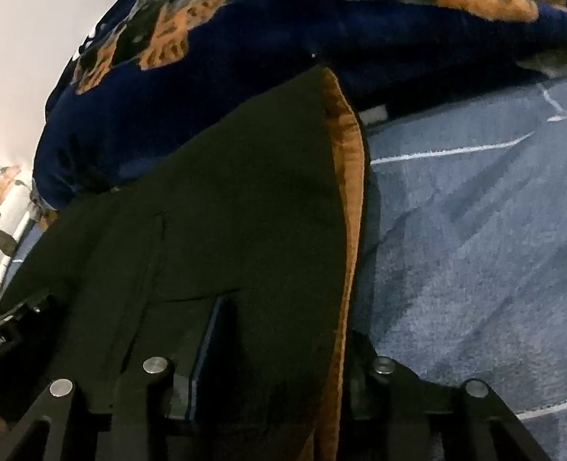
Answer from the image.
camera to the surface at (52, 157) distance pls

The surface at (52, 157) sits about 27.2 centimetres away.

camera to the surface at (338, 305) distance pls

The surface at (338, 305) sits about 10.5 centimetres away.

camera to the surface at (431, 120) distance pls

The surface at (431, 120) sits about 16.5 centimetres away.

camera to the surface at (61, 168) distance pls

The surface at (61, 168) sits about 27.3 centimetres away.

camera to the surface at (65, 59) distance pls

The surface at (65, 59) sits about 36.0 centimetres away.

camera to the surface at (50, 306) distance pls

The surface at (50, 306) sits about 19.5 centimetres away.

